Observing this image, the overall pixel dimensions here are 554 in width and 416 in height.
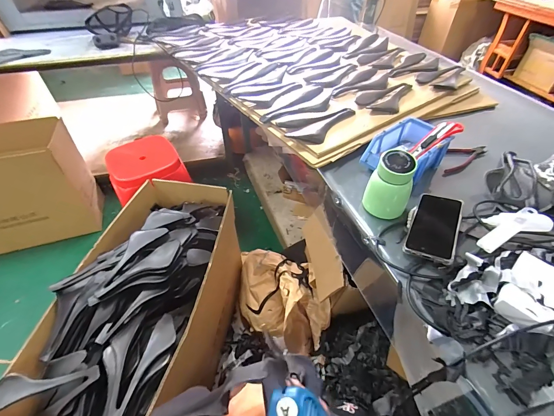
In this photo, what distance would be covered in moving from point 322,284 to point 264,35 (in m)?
1.124

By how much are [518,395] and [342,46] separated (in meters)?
1.221

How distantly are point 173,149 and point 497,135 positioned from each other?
1245mm

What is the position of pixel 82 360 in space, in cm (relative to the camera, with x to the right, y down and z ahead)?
(-46.1, 36.0, 67.6)

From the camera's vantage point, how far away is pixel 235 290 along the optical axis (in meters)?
1.298

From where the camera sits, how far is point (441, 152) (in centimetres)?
65.7

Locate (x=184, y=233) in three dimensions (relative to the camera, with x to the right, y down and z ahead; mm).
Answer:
(-279, 76, 862)

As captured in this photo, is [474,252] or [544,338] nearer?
[544,338]

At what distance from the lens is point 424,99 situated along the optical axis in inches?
33.50

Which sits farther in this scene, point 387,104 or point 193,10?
point 193,10

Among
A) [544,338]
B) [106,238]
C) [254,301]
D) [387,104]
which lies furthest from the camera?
[254,301]

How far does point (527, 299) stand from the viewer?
16.59 inches

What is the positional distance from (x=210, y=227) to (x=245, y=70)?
1.827 ft

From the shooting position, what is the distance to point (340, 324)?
1.030 metres

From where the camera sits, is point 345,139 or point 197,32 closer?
point 345,139

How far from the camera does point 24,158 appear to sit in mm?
1518

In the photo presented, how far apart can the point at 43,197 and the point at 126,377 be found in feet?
4.748

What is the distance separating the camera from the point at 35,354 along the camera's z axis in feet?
2.274

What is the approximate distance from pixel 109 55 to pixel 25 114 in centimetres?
123.8

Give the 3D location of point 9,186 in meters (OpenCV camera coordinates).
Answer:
(-1.418, -0.116, 1.513)

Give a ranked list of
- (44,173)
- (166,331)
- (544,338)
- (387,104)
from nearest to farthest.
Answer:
1. (544,338)
2. (166,331)
3. (387,104)
4. (44,173)

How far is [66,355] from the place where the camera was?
2.291 feet

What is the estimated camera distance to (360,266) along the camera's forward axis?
2.588 ft
